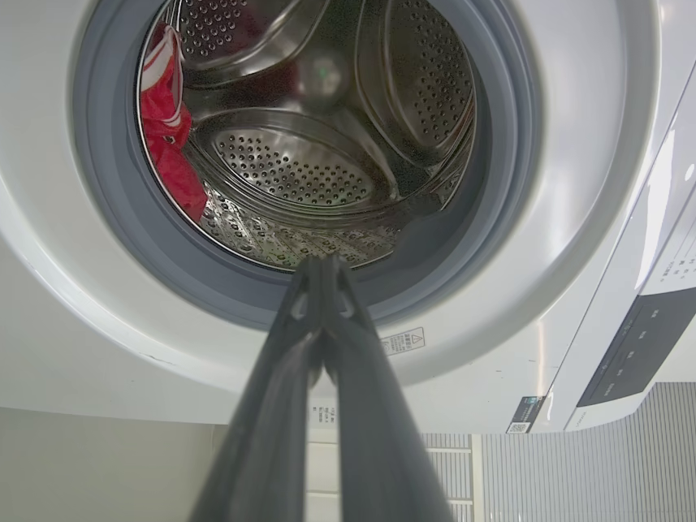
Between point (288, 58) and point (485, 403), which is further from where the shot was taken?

Point (288, 58)

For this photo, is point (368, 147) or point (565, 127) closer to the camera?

Point (565, 127)

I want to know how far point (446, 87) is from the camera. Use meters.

0.62 metres

